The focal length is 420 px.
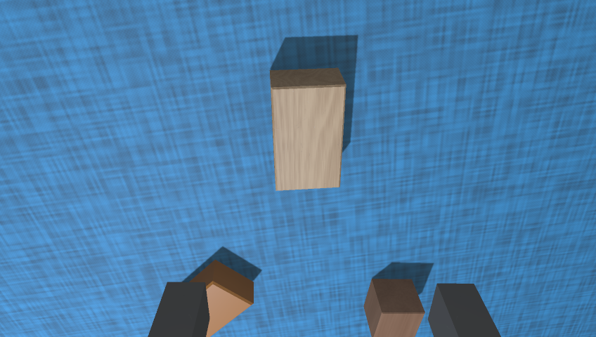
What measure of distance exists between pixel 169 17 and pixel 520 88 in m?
0.204

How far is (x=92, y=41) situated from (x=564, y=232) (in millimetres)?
349

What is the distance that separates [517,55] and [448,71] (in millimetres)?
40

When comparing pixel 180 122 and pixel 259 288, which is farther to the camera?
pixel 259 288

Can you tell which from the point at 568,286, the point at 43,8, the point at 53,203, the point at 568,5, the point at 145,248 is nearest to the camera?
the point at 43,8

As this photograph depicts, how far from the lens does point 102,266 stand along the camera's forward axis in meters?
0.299

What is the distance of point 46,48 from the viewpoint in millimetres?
213

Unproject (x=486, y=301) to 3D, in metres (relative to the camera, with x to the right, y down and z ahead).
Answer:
(0.163, 0.115, 0.359)

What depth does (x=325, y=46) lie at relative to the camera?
0.225 metres

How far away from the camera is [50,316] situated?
0.324 meters

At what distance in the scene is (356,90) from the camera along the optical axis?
241mm

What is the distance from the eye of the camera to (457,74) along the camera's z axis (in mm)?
241

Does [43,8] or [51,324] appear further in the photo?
[51,324]

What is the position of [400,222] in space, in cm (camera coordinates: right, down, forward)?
(7.4, 3.9, 30.0)

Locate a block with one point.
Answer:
(307, 127)

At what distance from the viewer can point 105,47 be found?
21.5cm

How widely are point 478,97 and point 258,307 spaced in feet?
0.748

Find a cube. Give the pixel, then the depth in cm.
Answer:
(393, 308), 30.7 cm

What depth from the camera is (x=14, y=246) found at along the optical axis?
28.2cm
